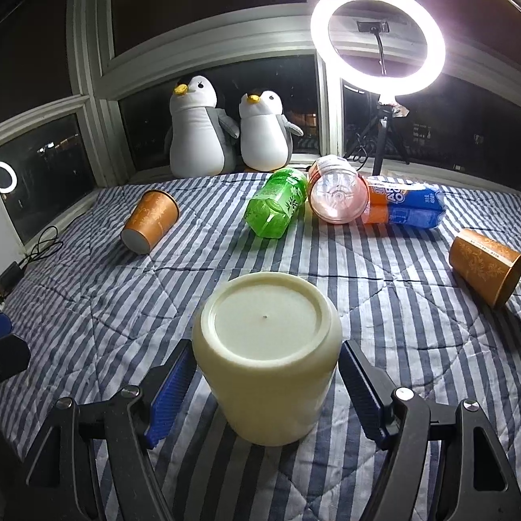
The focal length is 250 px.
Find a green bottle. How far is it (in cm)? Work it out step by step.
Position in the image: (270, 210)
Endpoints: (259, 190), (294, 213)
Size in the image = √((294 - 259)² + (213 - 190)²) = 42 px
Real size ≈ 5.5 cm
Depth = focal length × real size / size in the image = 250 × 5.5 / 42 = 32.7 cm
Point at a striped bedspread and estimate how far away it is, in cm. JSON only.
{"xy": [99, 314], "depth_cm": 25.4}
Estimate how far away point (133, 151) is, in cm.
71.8
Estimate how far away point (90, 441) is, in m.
0.057
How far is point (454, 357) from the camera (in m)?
0.170
